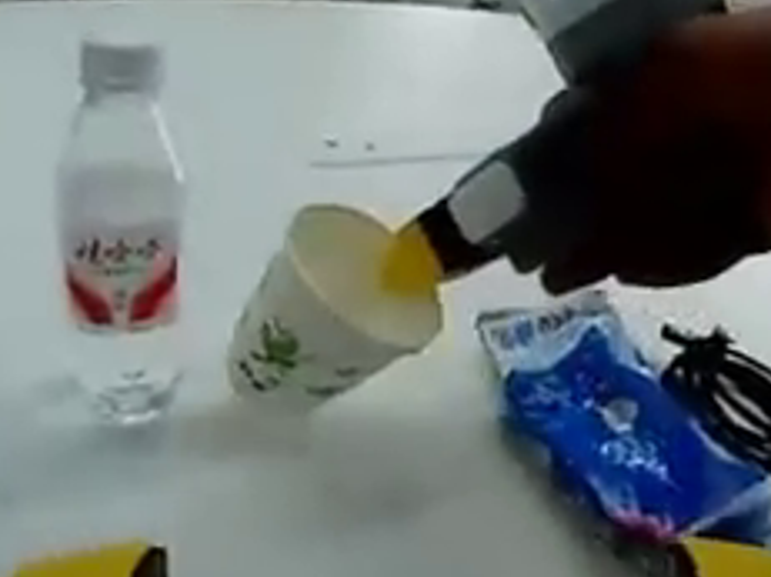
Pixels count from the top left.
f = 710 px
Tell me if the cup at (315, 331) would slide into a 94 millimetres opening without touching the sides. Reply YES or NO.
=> YES
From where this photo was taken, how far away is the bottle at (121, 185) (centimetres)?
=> 24.1 centimetres
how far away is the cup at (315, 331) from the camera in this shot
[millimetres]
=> 266 millimetres
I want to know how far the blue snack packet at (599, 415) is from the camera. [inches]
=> 13.4 inches
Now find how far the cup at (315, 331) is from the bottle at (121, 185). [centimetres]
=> 9.1 centimetres
